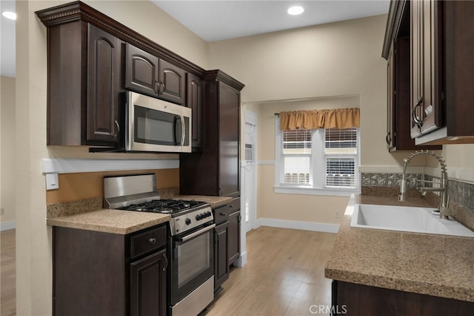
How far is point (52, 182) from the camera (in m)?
1.97
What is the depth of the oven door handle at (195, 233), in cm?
230.3
